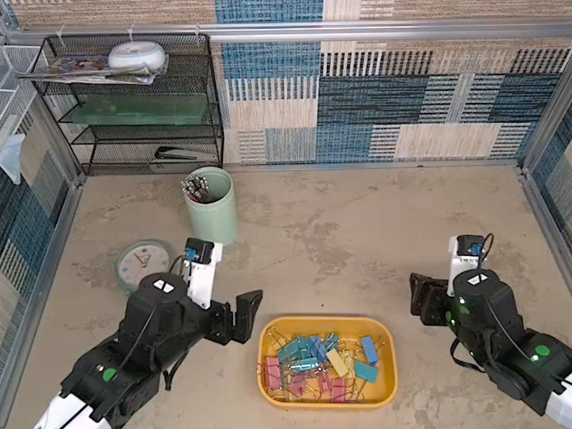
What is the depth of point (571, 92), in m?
1.07
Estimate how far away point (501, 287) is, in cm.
57.9
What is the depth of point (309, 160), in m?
1.25
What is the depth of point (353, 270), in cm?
104.0
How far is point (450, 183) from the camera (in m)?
1.20
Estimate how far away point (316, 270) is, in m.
1.04
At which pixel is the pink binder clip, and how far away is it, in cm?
(273, 369), 86.6 cm
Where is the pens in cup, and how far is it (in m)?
(196, 188), 0.955 m
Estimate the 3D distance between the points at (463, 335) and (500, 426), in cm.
31.3
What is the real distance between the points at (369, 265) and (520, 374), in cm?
50.6
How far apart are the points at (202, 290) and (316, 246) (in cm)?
47.1
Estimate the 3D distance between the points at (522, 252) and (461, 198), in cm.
18.7
